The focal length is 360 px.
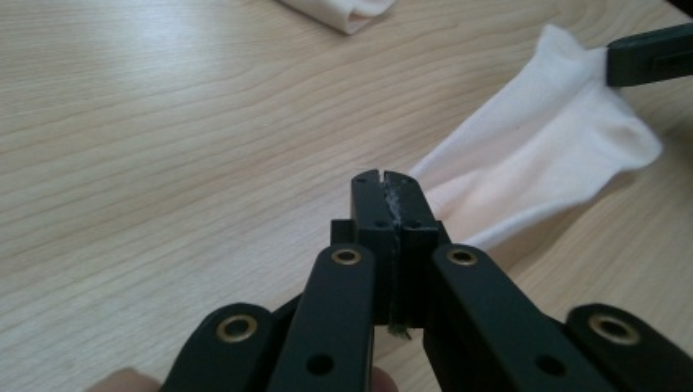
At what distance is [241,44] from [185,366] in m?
0.17

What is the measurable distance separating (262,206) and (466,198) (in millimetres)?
90

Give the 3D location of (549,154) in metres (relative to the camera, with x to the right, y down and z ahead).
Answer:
(0.107, -0.022, 0.185)

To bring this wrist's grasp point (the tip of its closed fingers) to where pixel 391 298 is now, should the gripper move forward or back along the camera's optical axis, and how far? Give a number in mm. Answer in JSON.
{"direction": "back", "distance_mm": 32}

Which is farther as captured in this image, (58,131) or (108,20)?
(108,20)

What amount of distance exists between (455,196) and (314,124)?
0.233ft

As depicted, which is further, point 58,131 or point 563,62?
point 563,62

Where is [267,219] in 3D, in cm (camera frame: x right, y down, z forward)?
(-2.9, 0.9, 13.2)

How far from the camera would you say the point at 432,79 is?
0.669ft

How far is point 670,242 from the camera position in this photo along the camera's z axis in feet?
0.60

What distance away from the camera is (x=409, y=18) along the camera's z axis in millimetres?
233

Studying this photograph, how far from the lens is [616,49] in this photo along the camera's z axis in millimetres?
197

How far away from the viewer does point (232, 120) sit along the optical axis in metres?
0.15

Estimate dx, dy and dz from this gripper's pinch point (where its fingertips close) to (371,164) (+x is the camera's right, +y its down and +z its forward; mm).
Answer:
(2, -22, 45)

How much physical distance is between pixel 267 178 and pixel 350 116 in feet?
0.18

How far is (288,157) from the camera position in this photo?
0.489 ft

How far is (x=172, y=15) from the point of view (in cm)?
17.7

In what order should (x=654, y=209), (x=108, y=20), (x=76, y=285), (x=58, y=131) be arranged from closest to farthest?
(x=76, y=285)
(x=58, y=131)
(x=108, y=20)
(x=654, y=209)

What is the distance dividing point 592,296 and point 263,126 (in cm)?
16.0

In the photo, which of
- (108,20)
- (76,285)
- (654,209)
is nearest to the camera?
(76,285)

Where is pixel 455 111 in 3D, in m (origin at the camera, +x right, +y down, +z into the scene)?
(0.059, -0.046, 0.194)

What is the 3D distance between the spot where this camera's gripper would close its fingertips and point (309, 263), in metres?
0.03

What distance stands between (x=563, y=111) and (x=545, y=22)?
0.428 ft

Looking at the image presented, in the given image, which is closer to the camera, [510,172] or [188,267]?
[188,267]

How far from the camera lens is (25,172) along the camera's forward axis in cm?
11.8

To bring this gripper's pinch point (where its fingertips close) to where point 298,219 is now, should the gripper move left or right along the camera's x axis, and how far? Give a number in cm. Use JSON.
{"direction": "left", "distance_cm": 2.8}

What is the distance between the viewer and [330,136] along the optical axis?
16.1 centimetres
